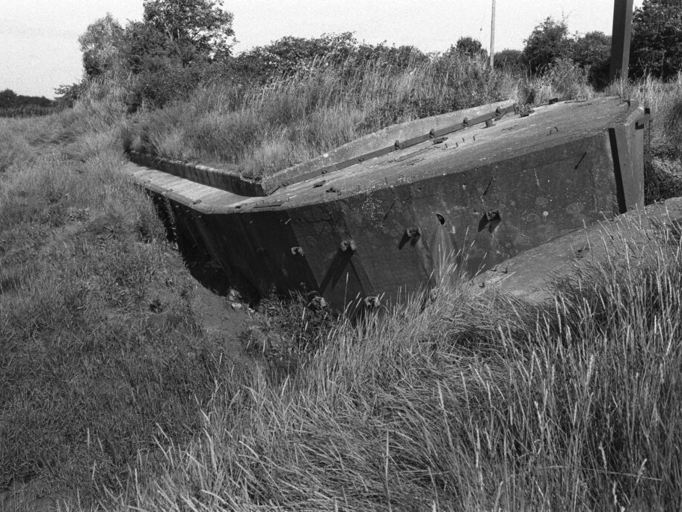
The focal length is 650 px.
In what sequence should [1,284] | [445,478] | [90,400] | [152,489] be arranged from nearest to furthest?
[445,478] < [152,489] < [90,400] < [1,284]

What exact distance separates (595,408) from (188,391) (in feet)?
9.72

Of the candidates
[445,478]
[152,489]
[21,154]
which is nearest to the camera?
[445,478]

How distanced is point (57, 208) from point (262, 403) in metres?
6.05

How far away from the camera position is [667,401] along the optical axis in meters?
2.01

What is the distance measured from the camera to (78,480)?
3.37 m

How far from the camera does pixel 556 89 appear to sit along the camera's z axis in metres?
7.86

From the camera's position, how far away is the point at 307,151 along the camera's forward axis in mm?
6612

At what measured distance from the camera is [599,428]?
2.06 metres

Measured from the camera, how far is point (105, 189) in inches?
334

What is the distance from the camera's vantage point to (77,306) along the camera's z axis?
574 centimetres

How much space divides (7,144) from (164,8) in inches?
547

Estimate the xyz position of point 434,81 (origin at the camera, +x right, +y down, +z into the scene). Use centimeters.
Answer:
(115, -213, 799)

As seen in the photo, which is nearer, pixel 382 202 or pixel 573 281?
pixel 573 281

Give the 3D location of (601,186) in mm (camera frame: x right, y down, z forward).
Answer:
(1651, -438, 4129)

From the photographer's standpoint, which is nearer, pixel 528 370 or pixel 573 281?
pixel 528 370

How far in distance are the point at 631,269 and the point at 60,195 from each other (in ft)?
24.3

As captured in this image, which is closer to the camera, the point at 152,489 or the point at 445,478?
the point at 445,478

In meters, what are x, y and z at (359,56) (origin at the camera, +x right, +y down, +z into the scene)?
(0.27, -2.93, 9.61)

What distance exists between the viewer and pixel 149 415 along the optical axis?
409cm

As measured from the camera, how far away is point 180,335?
5.52 metres

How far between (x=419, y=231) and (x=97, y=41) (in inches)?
1311

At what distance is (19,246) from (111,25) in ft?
102
